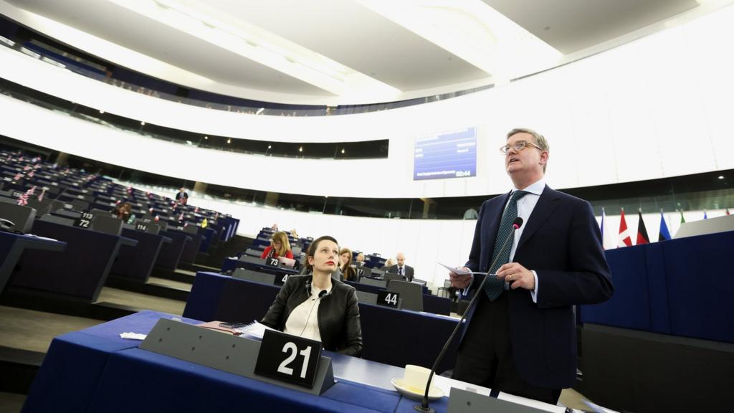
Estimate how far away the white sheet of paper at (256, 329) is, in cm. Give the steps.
Edges: (238, 329), (274, 329)
Real size ~ 12.0 cm
Apparent size = 274 - 238 = 36 px
Focal length ~ 320 px
Distance from the camera = focal length * real size / apparent size = 320 * 12.0 / 36 = 106.7 cm
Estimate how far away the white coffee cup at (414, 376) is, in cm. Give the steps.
Edges: (403, 374), (427, 380)
Real size ~ 6.7 cm
Apparent size = sqrt((427 - 403)**2 + (380 - 374)**2) = 25 px
Distance from the camera = focal length * real size / apparent size = 320 * 6.7 / 25 = 85.8 cm
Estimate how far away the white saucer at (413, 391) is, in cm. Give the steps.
Edges: (391, 382), (445, 395)
Real size ~ 14.2 cm
Apparent size = sqrt((445 - 391)**2 + (395 - 382)**2) = 56 px
Distance from the camera = focal length * real size / apparent size = 320 * 14.2 / 56 = 81.1 cm
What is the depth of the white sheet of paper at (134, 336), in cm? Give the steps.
Edges: (119, 334), (146, 337)
Real size ~ 7.3 cm
Apparent size = sqrt((146 - 119)**2 + (337 - 334)**2) = 27 px
Distance from the camera = focal length * real size / apparent size = 320 * 7.3 / 27 = 86.5 cm
